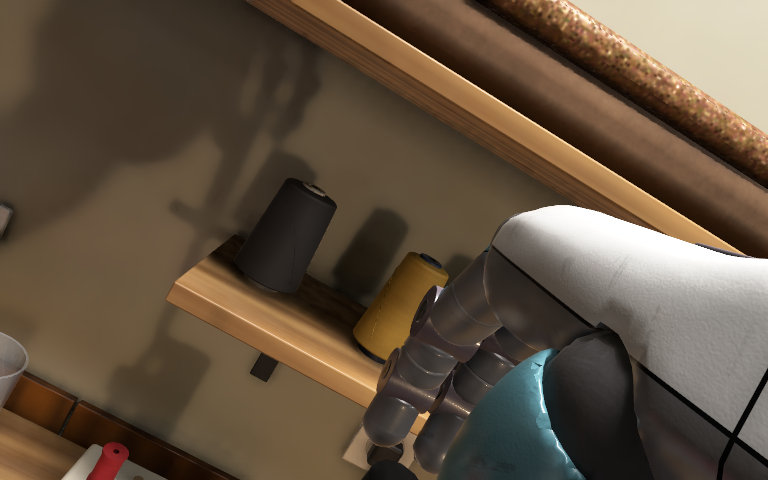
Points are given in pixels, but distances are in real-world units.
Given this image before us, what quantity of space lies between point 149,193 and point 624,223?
0.65 meters

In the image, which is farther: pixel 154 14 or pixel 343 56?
pixel 154 14

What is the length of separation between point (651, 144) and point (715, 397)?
0.42m

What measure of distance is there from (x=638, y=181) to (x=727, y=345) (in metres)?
0.42

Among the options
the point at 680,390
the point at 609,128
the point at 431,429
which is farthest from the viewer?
the point at 609,128

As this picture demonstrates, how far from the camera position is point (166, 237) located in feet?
2.28

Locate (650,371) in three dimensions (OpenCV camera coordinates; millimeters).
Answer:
(39, 19, 83)

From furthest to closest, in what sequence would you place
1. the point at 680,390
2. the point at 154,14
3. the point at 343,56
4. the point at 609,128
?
1. the point at 154,14
2. the point at 343,56
3. the point at 609,128
4. the point at 680,390

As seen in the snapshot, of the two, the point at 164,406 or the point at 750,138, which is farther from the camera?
the point at 164,406

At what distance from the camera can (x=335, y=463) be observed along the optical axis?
758 millimetres

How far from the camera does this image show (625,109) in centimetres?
44.4

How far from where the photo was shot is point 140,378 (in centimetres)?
73.0

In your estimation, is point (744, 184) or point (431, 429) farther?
point (744, 184)

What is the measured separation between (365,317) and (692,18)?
50.1 centimetres

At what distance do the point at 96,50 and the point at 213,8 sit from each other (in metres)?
0.14

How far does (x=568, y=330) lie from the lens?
0.350 ft

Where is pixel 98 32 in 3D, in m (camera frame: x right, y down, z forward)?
(-0.321, -0.234, 0.646)

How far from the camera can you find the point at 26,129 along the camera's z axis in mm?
666

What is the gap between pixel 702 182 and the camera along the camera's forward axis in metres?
0.45

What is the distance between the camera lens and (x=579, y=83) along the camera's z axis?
44.0 cm

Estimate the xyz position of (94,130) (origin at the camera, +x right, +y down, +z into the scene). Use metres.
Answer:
(-0.337, -0.127, 0.667)

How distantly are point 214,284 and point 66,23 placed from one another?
368mm

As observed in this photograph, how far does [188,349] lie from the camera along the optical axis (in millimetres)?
723
